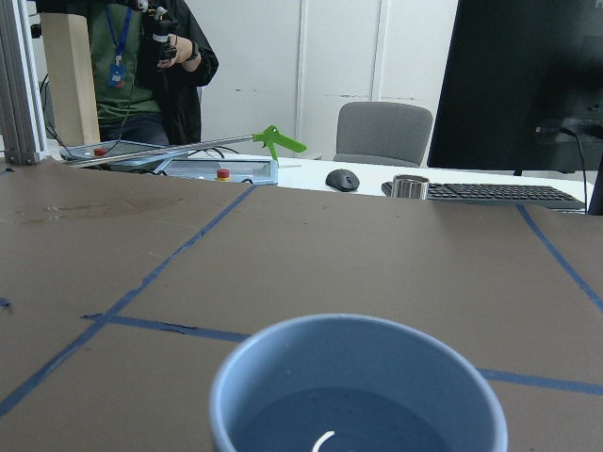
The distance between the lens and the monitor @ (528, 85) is 68 centimetres.
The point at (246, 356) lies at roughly 14 centimetres from the camera.
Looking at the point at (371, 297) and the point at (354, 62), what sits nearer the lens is the point at (371, 297).
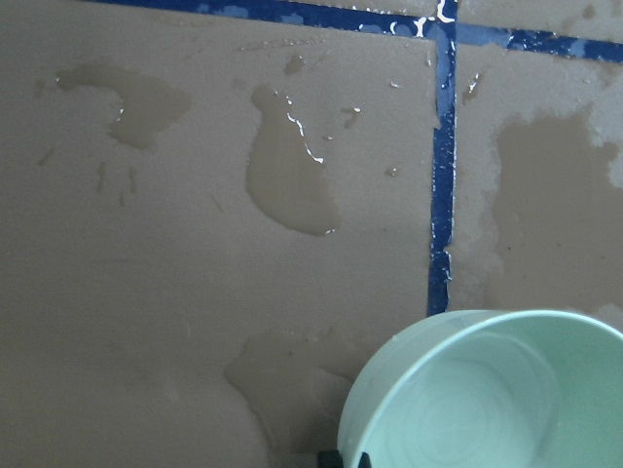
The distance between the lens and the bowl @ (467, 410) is 20 centimetres.
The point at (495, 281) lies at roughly 21 centimetres from the camera.
